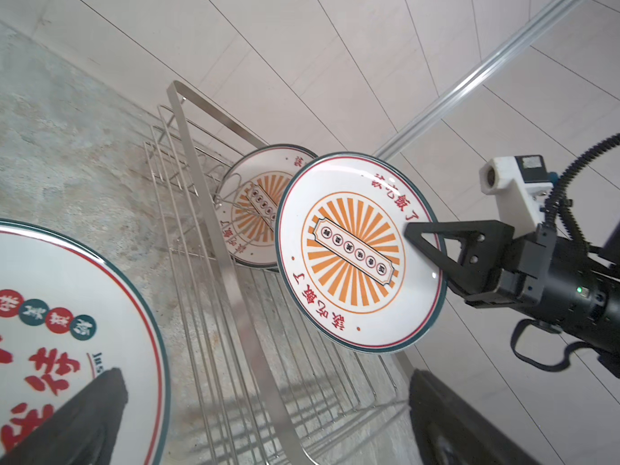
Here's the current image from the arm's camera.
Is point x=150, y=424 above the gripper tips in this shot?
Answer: No.
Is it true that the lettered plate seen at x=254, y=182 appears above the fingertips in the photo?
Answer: Yes.
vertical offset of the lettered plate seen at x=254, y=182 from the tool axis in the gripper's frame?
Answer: Move 8 cm down.
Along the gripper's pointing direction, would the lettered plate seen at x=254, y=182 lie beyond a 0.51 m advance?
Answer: No.
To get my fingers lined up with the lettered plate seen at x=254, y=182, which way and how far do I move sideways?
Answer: Something like 1 cm to the left.
